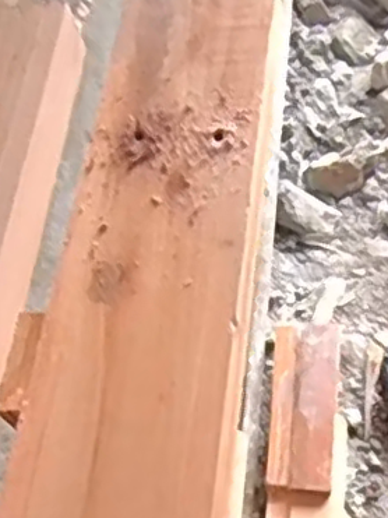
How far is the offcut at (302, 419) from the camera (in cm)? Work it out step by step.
Edges: (309, 324), (298, 491)
Physical span: about 26.3 cm
Apparent span = sqrt((309 - 298)^2 + (491 - 324)^2) = 167 px
Focal length: about 810 px
Depth = focal length * physical span / apparent span = 810 * 26.3 / 167 = 127.6 cm
